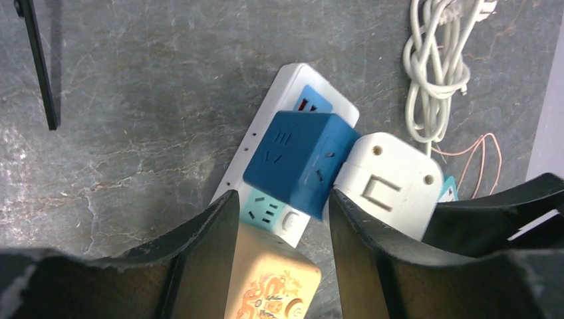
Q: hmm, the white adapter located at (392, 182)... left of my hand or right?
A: Right.
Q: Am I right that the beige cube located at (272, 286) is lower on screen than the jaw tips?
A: Yes.
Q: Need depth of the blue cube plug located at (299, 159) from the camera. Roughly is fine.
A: Approx. 167 mm.
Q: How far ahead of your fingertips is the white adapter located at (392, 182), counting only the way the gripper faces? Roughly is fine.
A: Approx. 12 mm.
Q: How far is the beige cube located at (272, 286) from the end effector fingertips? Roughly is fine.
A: Approx. 53 mm.
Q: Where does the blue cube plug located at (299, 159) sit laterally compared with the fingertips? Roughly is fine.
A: 10 mm right.
